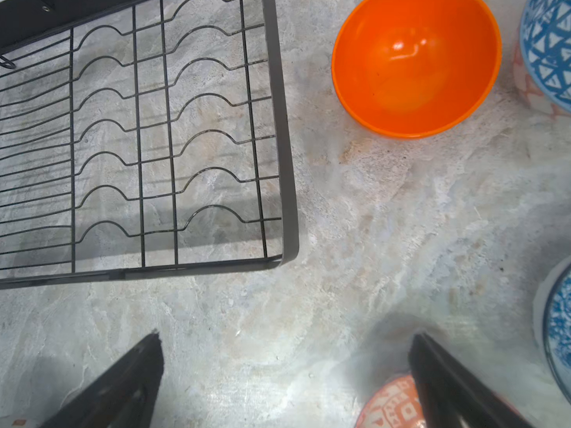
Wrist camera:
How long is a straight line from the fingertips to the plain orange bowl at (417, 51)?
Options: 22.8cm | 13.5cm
22.8cm

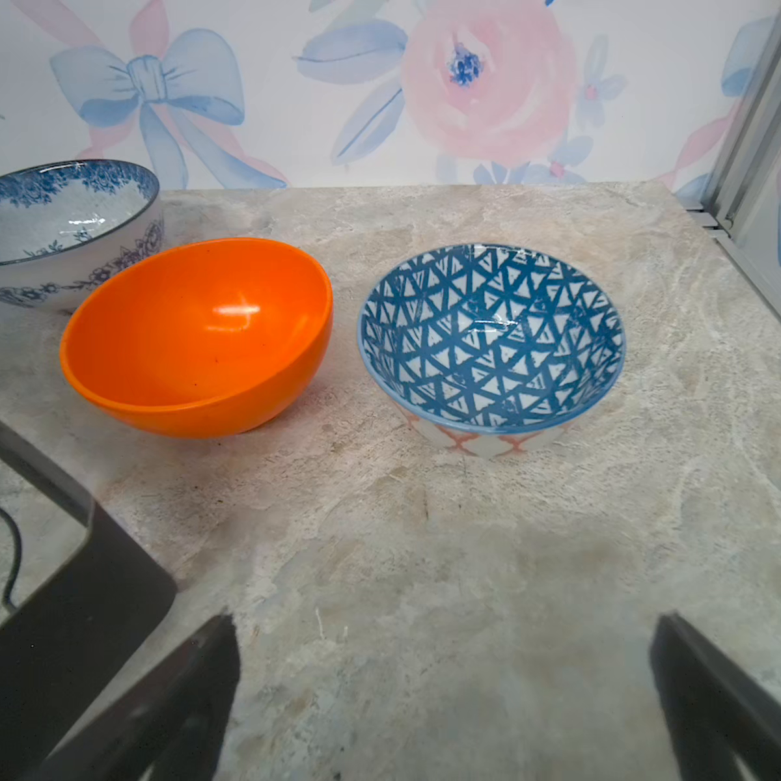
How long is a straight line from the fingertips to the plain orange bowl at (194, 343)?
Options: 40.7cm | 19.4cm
19.4cm

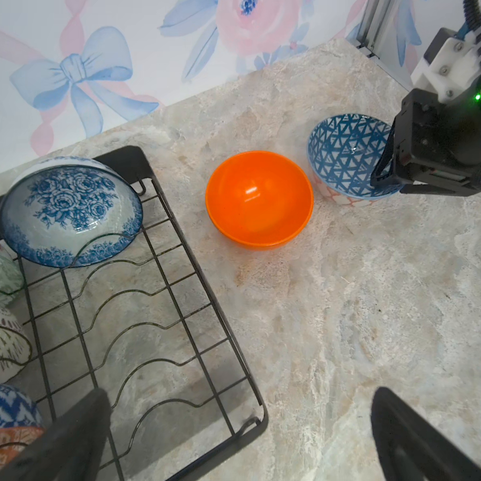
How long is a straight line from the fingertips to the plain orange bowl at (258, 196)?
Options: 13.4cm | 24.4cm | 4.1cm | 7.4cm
24.4cm

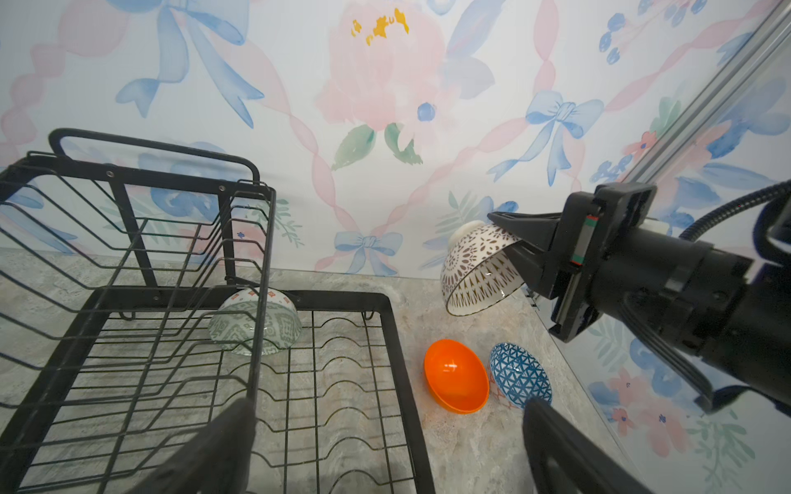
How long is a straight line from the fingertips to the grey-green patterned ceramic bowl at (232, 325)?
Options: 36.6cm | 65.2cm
36.6cm

